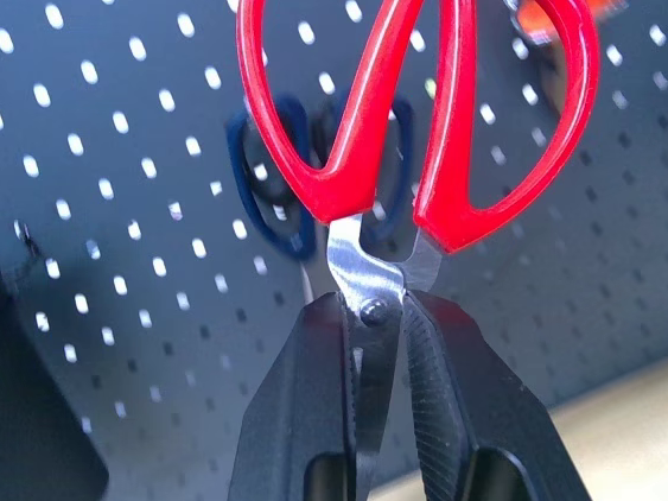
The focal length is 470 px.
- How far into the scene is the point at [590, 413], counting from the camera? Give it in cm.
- I'd say 32 cm.
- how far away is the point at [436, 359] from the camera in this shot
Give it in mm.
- Around 75 mm.
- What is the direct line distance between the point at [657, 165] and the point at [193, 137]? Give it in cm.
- Around 25 cm.
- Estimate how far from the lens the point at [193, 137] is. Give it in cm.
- Roughly 21 cm from the viewpoint.
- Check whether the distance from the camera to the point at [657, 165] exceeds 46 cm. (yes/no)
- no
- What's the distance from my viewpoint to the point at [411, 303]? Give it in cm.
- Close to 9 cm.
